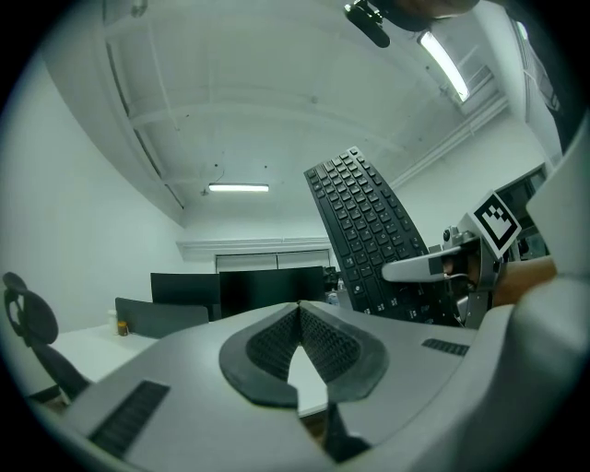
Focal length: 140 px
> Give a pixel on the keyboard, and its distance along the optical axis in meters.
(374, 234), 0.2 meters
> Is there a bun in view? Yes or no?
no
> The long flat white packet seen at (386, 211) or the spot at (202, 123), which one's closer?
long flat white packet not visible
